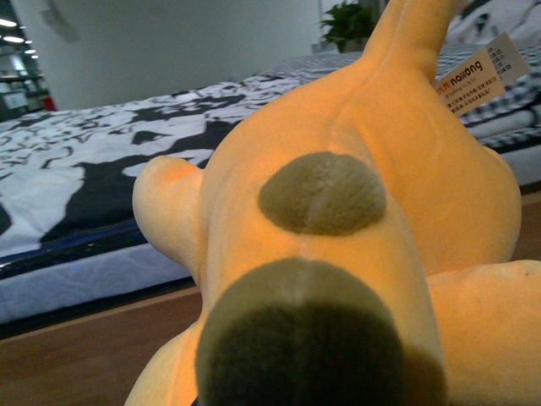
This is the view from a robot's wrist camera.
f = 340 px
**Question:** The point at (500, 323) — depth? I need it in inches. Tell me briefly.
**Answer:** The estimated depth of the point at (500, 323) from the camera is 3.1 in.

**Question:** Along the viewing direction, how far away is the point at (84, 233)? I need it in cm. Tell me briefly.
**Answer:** The range from the camera to the point at (84, 233) is 35.2 cm.

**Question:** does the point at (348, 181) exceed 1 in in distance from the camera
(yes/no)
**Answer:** Yes.

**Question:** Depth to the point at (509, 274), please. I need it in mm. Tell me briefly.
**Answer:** The range from the camera to the point at (509, 274) is 87 mm.

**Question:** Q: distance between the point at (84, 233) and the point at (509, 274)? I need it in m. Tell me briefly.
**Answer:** A string stretched from the point at (84, 233) to the point at (509, 274) would measure 0.370 m.

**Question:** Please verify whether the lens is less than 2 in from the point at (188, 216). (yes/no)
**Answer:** No.

